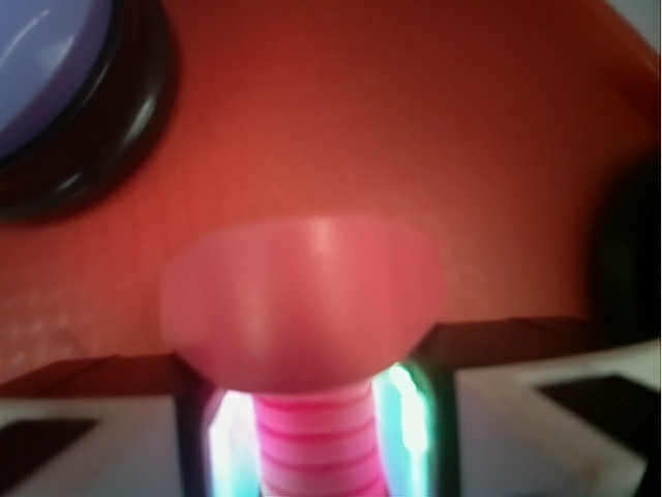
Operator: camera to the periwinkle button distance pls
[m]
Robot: 0.075 meters
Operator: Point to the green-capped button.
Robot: I can't see the green-capped button here.
